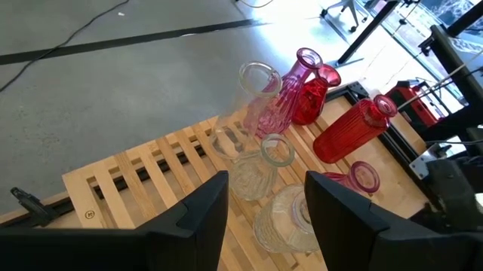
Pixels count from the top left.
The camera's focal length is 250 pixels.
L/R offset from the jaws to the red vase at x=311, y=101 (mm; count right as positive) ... 96
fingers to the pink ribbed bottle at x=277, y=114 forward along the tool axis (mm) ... 248
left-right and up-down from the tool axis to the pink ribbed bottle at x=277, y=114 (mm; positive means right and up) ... [37, -33]
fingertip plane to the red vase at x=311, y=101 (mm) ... 289
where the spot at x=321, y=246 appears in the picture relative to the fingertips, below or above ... below
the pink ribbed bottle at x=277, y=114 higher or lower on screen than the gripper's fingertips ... higher
